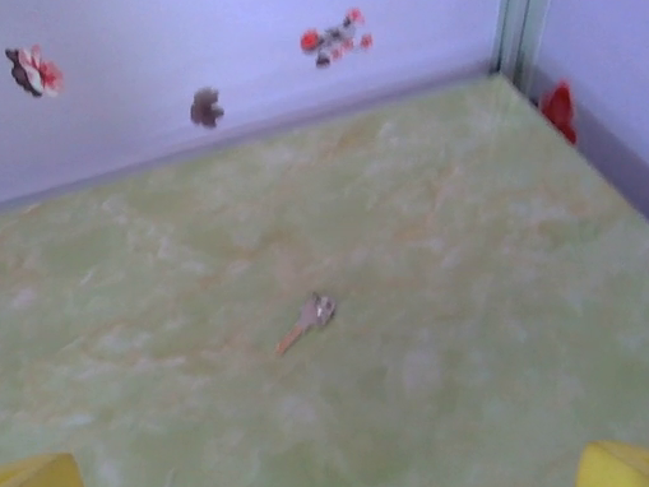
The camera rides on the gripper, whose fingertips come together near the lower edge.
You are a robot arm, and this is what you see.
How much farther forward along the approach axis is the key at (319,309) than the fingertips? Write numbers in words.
Twenty-four centimetres.
